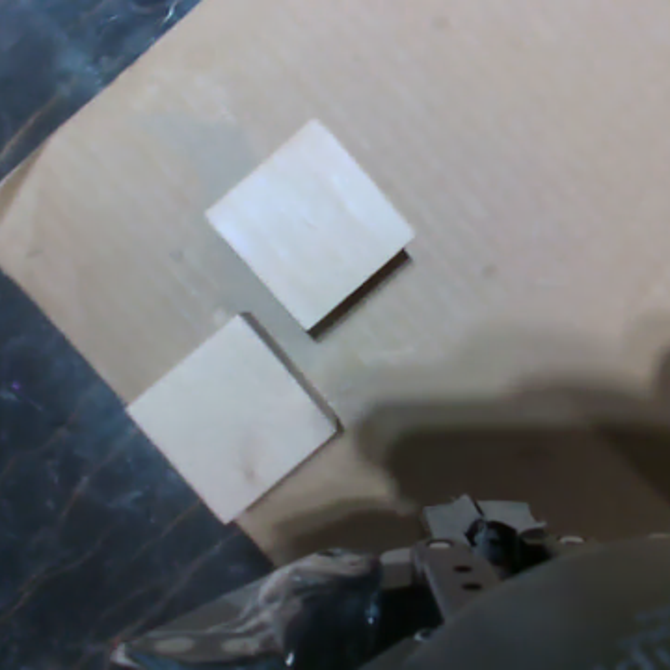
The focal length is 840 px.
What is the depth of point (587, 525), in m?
0.327
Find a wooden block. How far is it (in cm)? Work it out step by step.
Pixel: (308, 220)
Edge pixels: (261, 167), (362, 283)
Size in pixels = √((362 − 261)² + (283 − 167)²) = 154 px
Real size ≈ 4.9 cm
Distance from the camera = focal length × real size / size in pixels = 840 × 4.9 / 154 = 26.7 cm
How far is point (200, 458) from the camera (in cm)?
27.1
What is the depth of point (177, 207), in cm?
31.9
